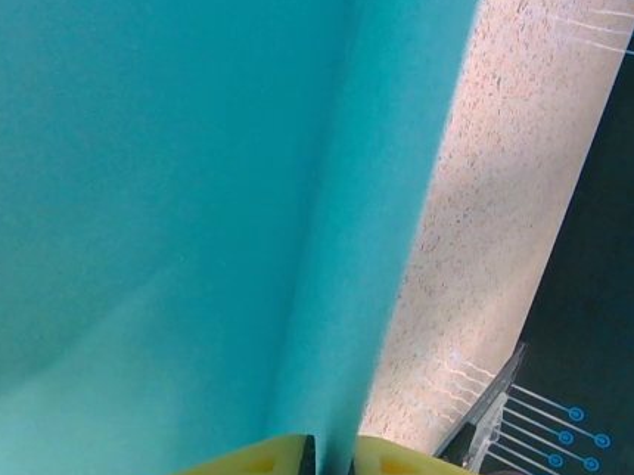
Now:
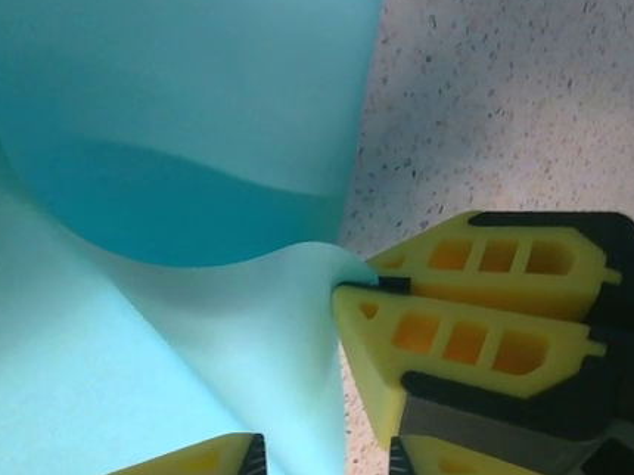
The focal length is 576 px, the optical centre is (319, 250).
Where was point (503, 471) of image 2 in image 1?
on the gripper
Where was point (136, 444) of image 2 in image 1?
out of view
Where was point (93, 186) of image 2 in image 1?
[81, 271]
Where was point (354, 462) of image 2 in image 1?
hidden
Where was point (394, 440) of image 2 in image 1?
on the gripper
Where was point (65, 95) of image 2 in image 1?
[55, 184]
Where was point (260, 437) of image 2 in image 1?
on the gripper
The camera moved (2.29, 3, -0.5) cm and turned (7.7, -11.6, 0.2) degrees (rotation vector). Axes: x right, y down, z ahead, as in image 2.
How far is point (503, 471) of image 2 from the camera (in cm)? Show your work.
In image 1: it moves with the camera, so can't triangulate
Depth by eye ≈ 7.5 cm
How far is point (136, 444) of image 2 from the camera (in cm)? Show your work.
In image 1: out of view, so can't triangulate
Depth by eye ≈ 13.5 cm
